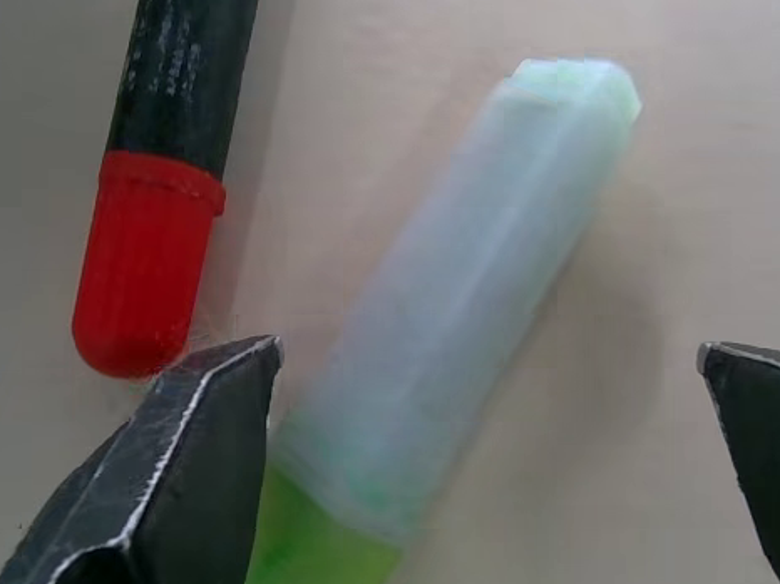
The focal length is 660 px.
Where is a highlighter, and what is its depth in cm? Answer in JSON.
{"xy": [467, 338], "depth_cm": 10.3}
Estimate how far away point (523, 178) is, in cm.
10.6
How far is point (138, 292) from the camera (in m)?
0.097
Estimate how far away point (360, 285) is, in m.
0.109
